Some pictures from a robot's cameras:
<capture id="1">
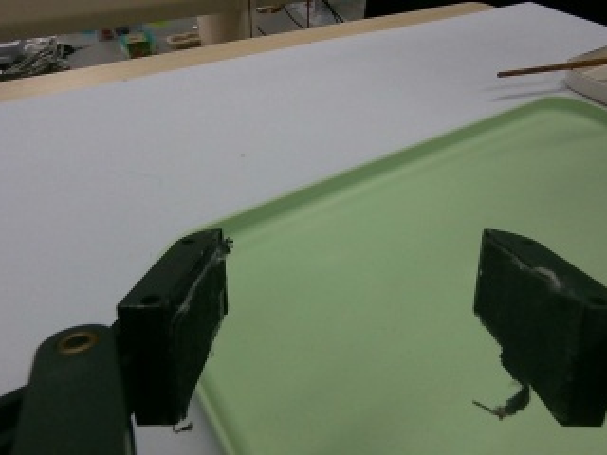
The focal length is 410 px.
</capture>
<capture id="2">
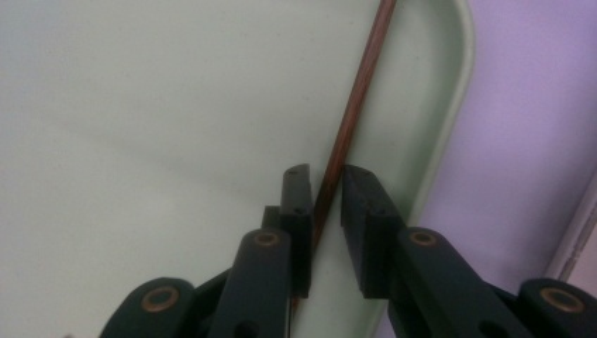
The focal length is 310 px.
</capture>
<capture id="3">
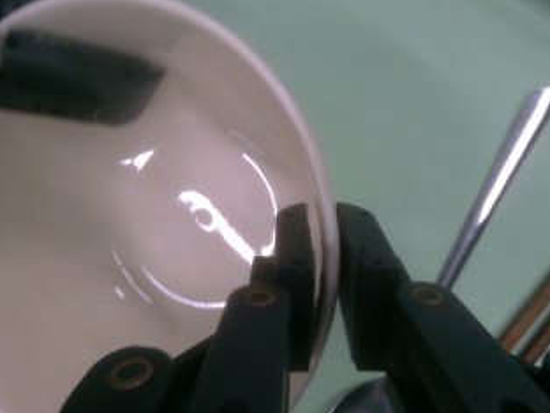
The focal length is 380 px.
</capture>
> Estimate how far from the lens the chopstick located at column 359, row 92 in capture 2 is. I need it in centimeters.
10.1
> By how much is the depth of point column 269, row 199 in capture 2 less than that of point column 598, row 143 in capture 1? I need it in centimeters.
19.8
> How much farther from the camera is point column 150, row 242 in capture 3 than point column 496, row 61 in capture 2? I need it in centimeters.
7.7
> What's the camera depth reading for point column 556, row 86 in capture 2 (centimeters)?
8.9
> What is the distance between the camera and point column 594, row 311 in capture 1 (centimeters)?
6.6
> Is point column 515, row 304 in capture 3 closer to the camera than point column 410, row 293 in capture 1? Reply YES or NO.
YES
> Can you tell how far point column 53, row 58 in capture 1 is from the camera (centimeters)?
166.8
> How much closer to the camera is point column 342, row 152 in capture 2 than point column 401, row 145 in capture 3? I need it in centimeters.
5.3
